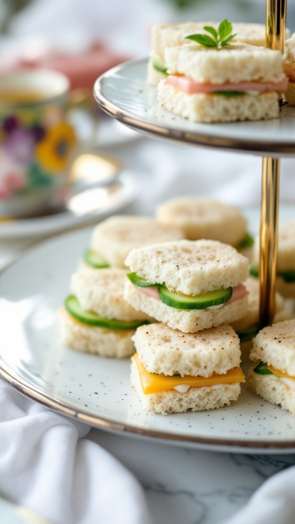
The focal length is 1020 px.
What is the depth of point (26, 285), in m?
0.558
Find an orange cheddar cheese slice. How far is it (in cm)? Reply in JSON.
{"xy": [187, 379], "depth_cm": 43.6}
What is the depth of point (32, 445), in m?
0.427
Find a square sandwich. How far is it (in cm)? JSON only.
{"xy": [223, 83], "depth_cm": 40.3}
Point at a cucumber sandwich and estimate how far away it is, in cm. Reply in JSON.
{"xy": [188, 283], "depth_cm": 44.4}
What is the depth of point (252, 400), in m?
0.446
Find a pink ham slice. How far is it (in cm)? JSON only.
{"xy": [227, 87], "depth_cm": 40.4}
